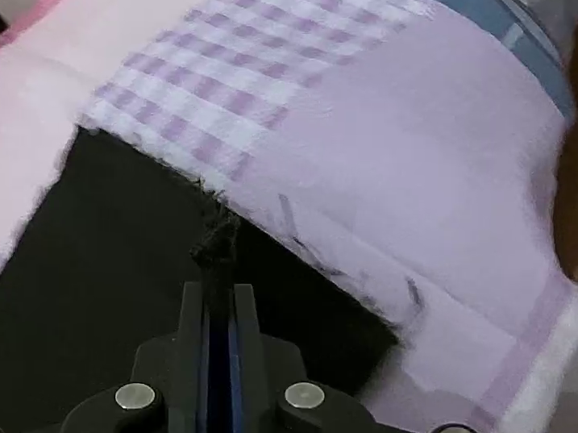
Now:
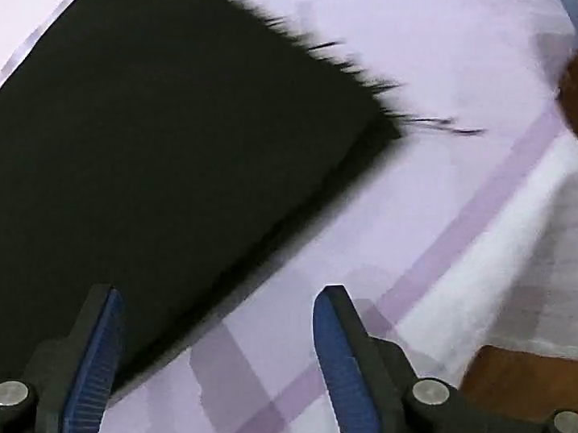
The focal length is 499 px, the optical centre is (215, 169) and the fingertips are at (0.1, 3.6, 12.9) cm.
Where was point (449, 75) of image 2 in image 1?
[443, 265]
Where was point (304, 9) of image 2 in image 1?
[285, 204]
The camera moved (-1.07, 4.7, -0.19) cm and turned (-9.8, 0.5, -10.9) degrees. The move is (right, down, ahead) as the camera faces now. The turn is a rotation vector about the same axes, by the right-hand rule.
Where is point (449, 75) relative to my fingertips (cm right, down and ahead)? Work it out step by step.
Same point in image 1: (443, 265)
Lens distortion: too large to triangulate
Depth by eye ≈ 14.3 cm
Right of the camera ≈ 7.4 cm
Down from the camera ≈ -3.0 cm
From the fingertips = (right, down, depth) − fingertips = (7.4, -3.0, 14.3) − (0.1, 3.6, 12.9) = (7.3, -6.6, 1.4) cm
Between the fingers? no
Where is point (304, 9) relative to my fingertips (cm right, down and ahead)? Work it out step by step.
Same point in image 1: (285, 204)
Lens distortion: small
Corrected for the turn = (285, 204) rotated by (9.8, -0.5, 10.9) degrees = (281, 131)
Disparity in y = 131 − 9 = 122 px
Pixels from centre = 131 − 169 = -38 px
Depth = (focal length × move down − pixels from centre × move ahead) ÷ disparity = (499 × 4.7 − (-38) × (-0.19)) ÷ 122 = (2345.3 − 7.22) ÷ 122 = 2338.08 ÷ 122 = 19.2 cm
Right of the camera ≈ 3.6 cm
Down from the camera ≈ -6.5 cm
From the fingertips = (right, down, depth) − fingertips = (3.6, -6.5, 19.2) − (0.1, 3.6, 12.9) = (3.5, -10.1, 6.3) cm
Between the fingers? no
